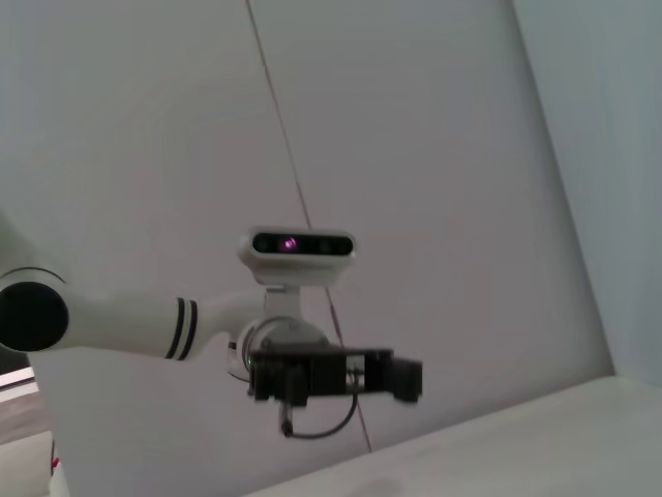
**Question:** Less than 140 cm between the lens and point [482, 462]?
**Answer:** yes

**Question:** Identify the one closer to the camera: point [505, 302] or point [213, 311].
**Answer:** point [213, 311]

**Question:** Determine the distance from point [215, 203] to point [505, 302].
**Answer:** 46.1 cm

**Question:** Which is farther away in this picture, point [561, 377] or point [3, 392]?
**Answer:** point [3, 392]

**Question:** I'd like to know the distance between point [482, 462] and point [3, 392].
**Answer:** 587.9 cm

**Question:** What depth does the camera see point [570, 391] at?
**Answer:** 92.4 cm

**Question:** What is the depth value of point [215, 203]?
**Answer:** 91.5 cm

